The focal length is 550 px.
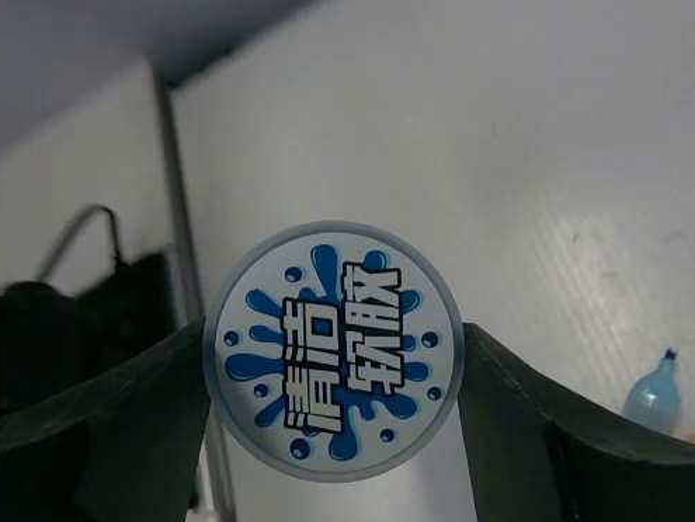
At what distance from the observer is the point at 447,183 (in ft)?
1.165

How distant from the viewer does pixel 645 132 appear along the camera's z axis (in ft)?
1.013

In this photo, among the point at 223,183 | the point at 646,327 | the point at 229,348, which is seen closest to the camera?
the point at 229,348

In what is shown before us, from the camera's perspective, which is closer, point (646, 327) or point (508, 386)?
point (508, 386)

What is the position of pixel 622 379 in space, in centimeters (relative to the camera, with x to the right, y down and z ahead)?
(14.4, 6.2, 28.3)

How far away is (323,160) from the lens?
1.321 feet

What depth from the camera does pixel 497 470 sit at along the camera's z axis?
0.101 meters

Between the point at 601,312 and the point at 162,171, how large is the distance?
0.354 meters

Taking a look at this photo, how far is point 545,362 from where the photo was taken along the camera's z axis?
302 mm

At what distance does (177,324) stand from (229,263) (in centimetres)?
6.0

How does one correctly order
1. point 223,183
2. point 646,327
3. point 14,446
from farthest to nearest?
point 223,183 → point 646,327 → point 14,446

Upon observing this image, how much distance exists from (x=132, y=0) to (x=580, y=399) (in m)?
0.491

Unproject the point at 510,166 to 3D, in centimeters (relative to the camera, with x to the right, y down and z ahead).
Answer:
(10.1, -5.9, 33.9)

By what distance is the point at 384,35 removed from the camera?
0.407 m

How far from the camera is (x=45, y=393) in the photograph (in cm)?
29.6

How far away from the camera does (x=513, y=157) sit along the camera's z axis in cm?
33.9

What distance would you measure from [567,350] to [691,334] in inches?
2.37

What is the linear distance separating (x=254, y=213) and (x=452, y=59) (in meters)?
0.180

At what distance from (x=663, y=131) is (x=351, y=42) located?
0.749 ft

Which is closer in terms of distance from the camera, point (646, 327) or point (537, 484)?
point (537, 484)

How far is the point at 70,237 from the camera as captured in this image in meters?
0.501

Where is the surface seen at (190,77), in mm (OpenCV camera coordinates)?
(-147, -171, 516)

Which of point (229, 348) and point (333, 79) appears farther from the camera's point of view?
point (333, 79)
